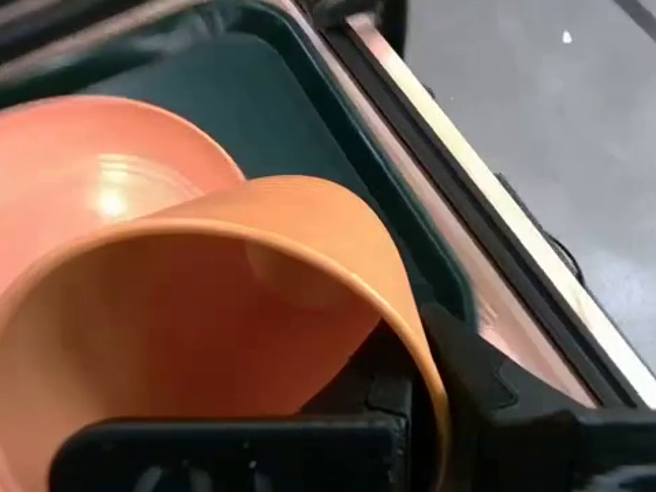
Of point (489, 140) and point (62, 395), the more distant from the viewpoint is point (489, 140).
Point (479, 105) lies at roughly 130.3 centimetres from the camera.
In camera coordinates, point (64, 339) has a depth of 10.6 centimetres.
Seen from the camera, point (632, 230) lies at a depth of 114.3 centimetres.
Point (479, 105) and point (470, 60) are 17.0 centimetres apart.
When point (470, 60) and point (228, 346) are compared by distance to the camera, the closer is point (228, 346).
